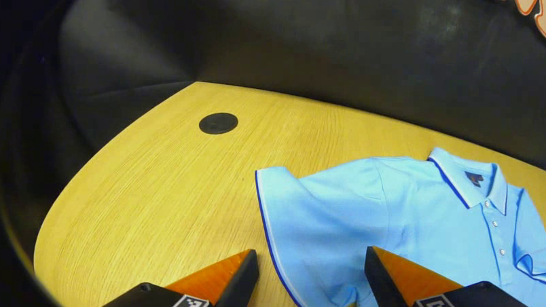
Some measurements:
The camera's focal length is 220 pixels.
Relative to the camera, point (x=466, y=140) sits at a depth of 30 cm.
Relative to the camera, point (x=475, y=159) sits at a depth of 26 cm.
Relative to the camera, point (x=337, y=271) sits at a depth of 13 cm.
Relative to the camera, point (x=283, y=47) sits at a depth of 30 cm.
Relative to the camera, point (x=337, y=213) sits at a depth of 17 cm.
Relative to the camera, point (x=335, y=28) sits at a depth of 25 cm.
